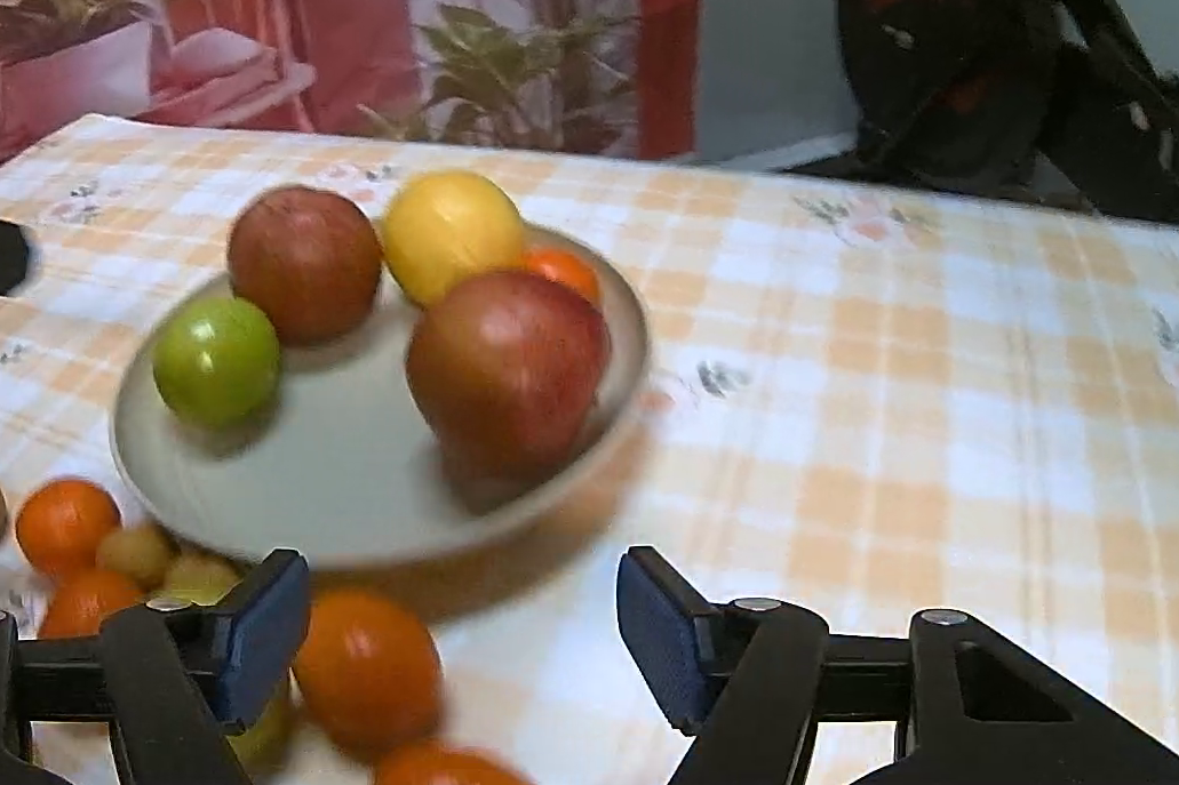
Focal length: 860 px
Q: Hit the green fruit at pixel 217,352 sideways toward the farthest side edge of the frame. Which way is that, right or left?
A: Right
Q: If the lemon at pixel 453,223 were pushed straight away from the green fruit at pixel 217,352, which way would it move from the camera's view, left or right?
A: Right
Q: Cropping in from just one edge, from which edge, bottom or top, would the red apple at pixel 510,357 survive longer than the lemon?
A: Top
